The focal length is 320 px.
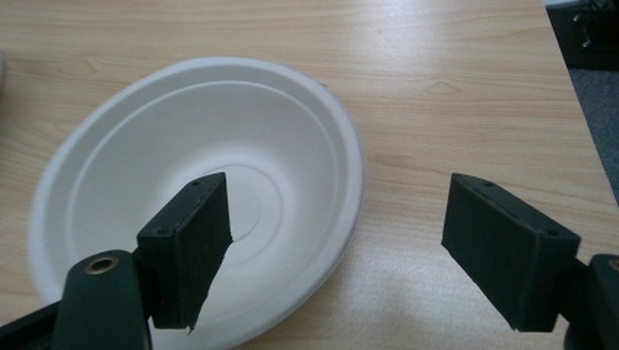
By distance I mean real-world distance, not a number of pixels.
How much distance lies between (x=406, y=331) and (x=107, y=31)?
0.295 m

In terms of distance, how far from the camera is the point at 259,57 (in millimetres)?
221

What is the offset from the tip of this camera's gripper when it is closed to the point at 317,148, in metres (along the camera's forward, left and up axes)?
(0.049, 0.004, 0.020)

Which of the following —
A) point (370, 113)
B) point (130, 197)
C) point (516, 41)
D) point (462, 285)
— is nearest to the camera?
point (462, 285)

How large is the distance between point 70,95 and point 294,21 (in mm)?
166

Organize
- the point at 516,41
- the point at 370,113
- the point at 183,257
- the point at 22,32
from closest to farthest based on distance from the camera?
the point at 183,257
the point at 370,113
the point at 516,41
the point at 22,32

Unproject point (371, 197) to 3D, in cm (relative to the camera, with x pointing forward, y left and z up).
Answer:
(16.3, -3.2, -1.2)

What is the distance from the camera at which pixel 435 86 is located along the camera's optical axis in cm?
19.7

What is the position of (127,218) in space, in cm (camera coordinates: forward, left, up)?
(16.3, 9.4, -2.2)

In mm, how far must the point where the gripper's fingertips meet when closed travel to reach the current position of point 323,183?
43

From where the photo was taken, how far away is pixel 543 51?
0.205 metres

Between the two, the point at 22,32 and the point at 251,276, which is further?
the point at 22,32

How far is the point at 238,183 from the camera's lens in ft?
0.569

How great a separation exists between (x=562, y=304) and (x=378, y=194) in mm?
105

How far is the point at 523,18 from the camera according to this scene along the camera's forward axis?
8.75 inches

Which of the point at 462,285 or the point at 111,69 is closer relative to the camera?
the point at 462,285

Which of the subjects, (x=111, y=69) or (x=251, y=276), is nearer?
(x=251, y=276)

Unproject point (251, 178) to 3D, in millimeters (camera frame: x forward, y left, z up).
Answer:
(174, 31, -2)

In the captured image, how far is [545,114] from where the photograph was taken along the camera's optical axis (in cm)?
18.1

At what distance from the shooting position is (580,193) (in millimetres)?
157

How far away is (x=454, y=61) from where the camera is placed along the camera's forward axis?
8.13 inches

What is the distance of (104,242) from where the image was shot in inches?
5.89

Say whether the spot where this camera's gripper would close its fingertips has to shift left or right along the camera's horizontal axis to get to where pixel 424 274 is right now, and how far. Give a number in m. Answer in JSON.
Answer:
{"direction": "right", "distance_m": 0.043}

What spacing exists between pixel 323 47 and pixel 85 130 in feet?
0.503

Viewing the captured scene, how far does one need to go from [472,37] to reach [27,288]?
0.296 meters

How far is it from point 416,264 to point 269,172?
8.7 cm

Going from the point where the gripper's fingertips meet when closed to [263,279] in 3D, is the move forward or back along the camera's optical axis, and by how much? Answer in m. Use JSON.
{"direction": "forward", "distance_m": 0.034}
